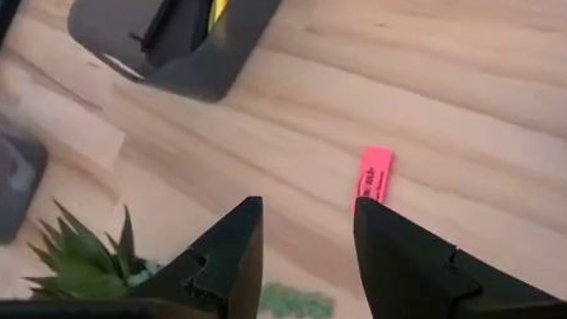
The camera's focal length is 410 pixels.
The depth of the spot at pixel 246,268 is 3.0 inches.
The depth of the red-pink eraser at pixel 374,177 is 11.1 inches.
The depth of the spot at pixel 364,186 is 11.1 inches.
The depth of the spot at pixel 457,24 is 11.0 inches.
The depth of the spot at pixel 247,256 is 3.0 inches.
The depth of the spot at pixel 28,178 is 17.5 inches.
